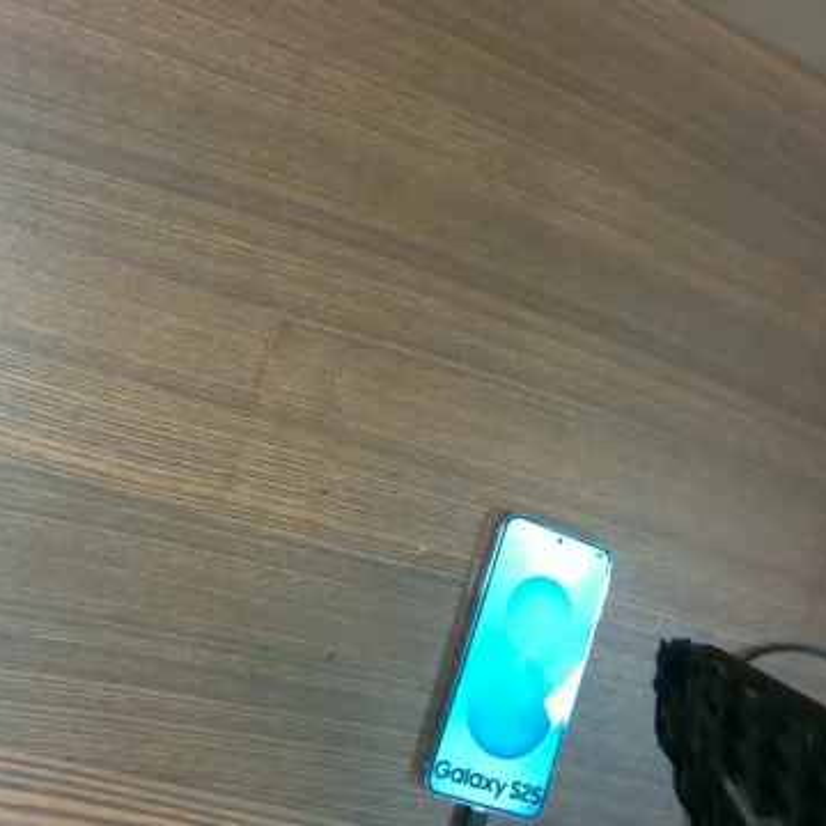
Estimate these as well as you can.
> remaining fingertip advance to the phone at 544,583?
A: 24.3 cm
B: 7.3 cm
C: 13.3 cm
A
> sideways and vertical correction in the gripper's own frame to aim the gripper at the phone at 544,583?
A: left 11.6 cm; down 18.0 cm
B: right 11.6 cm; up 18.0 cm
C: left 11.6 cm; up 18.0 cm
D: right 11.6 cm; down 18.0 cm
D
